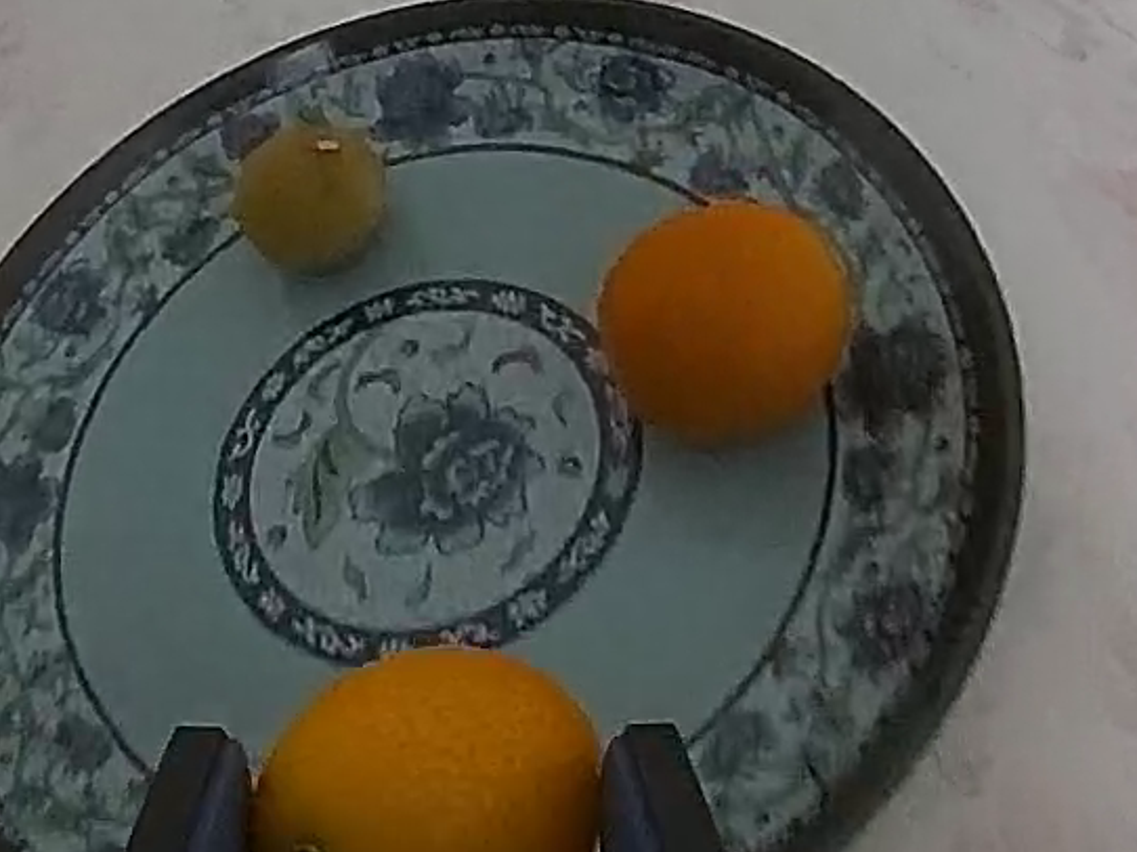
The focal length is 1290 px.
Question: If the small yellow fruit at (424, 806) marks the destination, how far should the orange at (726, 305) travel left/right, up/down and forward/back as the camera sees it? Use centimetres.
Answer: Left by 3.9 cm; down by 4.9 cm; back by 5.4 cm.

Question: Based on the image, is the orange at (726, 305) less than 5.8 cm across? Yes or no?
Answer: Yes.

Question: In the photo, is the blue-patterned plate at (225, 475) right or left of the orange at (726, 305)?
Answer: Left.

